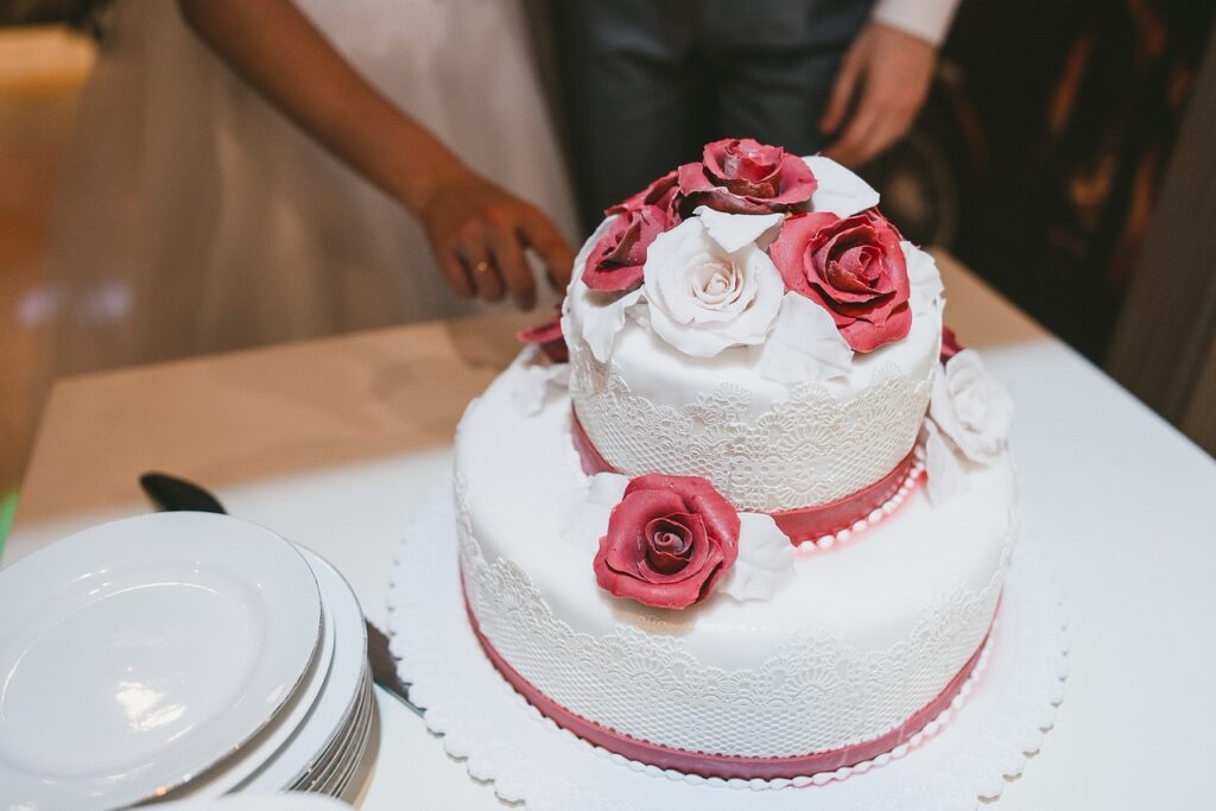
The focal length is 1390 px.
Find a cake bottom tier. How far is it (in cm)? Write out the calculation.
Location: (719, 651)
Edge pixels: (461, 563), (971, 665)
Apparent span = sqrt((971 - 461)^2 + (665 - 563)^2) = 520 px
True span ≈ 26.7 cm
Depth = focal length * true span / apparent span = 1390 * 26.7 / 520 = 71.4 cm
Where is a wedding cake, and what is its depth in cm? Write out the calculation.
Location: (742, 485)
Edge pixels: (713, 775), (771, 149)
Apparent span = sqrt((771 - 713)^2 + (775 - 149)^2) = 629 px
True span ≈ 31.6 cm
Depth = focal length * true span / apparent span = 1390 * 31.6 / 629 = 69.8 cm
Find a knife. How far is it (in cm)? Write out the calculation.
Location: (206, 501)
Edge pixels: (150, 471), (422, 708)
Apparent span = sqrt((422 - 150)^2 + (708 - 471)^2) = 361 px
True span ≈ 22.6 cm
Depth = focal length * true span / apparent span = 1390 * 22.6 / 361 = 87.0 cm
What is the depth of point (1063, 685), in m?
0.783
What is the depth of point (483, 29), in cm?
114.4
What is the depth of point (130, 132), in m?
1.163
